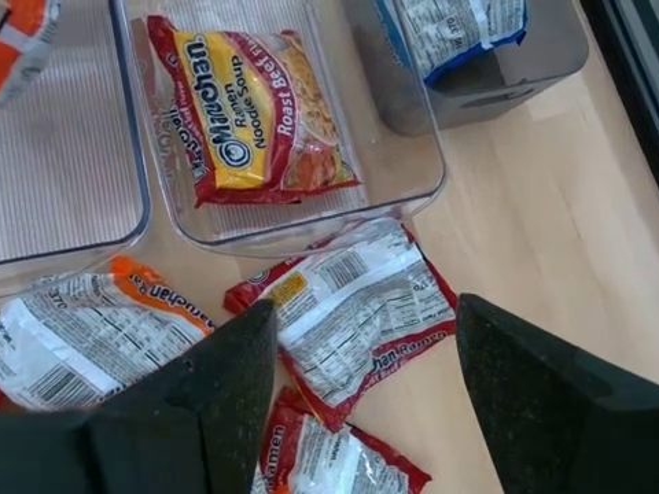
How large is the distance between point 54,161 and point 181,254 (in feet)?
0.37

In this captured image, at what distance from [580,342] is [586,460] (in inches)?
13.94

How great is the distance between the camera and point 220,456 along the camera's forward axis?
6.5cm

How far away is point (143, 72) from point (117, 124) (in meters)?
0.04

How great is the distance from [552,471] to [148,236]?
0.30 m

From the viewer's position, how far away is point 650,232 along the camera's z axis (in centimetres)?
39.9

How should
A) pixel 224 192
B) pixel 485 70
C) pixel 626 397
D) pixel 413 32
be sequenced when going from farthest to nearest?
pixel 485 70, pixel 413 32, pixel 224 192, pixel 626 397

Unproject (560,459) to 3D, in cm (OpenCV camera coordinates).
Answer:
(3.5, 3.2, 6.8)

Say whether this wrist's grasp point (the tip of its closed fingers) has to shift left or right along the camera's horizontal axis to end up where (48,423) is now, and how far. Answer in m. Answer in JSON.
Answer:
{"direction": "left", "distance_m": 0.032}

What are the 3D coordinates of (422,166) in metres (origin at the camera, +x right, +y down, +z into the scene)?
(0.076, -0.066, 0.368)

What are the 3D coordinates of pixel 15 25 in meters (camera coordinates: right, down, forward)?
(-0.136, -0.096, 0.190)

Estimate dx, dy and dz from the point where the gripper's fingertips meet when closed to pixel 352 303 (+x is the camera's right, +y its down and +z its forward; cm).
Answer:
(0.6, 2.0, 19.2)

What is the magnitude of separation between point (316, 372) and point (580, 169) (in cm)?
29.5

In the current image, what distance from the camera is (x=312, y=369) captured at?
0.29m

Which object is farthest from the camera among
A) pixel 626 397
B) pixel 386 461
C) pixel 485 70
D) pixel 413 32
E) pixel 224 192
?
pixel 485 70

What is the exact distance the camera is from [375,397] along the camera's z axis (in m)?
0.33

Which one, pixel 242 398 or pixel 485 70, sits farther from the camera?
pixel 485 70

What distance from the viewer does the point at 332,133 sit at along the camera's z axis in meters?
0.32

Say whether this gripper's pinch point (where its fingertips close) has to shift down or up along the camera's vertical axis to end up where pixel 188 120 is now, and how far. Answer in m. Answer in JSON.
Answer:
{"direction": "up", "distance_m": 0.100}

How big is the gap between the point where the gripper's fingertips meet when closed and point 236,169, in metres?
0.19

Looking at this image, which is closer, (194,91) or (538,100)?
(194,91)

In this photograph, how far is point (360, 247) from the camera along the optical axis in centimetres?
31.0

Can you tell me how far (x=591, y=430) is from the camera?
61 millimetres

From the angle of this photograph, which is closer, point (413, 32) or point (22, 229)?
point (22, 229)

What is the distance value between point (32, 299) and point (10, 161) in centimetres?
12.7

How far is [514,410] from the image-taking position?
8.0cm

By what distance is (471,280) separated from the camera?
35.9cm
